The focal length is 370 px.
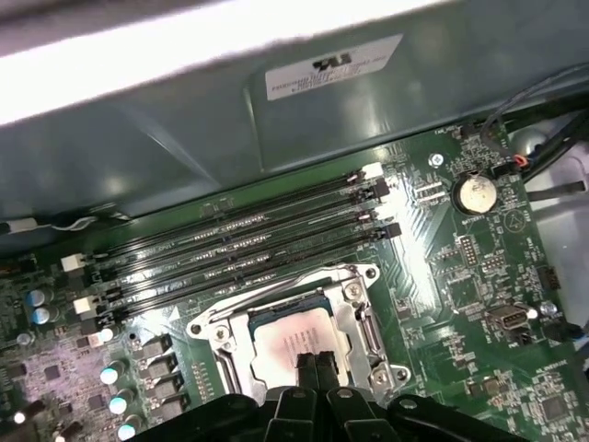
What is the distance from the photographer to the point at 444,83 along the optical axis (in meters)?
0.120

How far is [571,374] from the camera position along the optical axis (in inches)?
7.74

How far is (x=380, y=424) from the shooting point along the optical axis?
0.093 metres

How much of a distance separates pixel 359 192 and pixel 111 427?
173 mm

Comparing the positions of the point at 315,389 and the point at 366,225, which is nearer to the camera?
the point at 315,389

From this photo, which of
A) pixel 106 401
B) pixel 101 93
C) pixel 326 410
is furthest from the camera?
pixel 106 401

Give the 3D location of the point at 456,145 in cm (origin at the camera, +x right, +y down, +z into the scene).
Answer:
(8.9, -4.3, 19.7)

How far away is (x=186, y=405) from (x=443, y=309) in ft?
0.469

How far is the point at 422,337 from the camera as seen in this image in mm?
193

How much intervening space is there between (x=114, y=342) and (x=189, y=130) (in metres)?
0.139

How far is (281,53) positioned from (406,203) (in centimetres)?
14.3

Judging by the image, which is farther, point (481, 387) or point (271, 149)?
point (481, 387)

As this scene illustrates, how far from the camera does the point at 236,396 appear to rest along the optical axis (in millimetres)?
106

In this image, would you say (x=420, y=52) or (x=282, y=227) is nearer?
(x=420, y=52)

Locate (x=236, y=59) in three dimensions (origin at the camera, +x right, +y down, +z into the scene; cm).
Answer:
(-0.7, -1.9, 4.2)

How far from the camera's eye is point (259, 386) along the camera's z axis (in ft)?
0.596

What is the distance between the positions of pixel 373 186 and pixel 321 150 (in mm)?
31

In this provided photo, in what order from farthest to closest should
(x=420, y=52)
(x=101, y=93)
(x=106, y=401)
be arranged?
(x=106, y=401) → (x=420, y=52) → (x=101, y=93)

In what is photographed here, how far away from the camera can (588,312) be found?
0.211 meters

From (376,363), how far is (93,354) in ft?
0.475

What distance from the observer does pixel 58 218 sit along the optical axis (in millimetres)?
155

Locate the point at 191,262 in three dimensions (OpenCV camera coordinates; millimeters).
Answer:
(-52, 19, 186)

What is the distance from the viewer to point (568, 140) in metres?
0.207
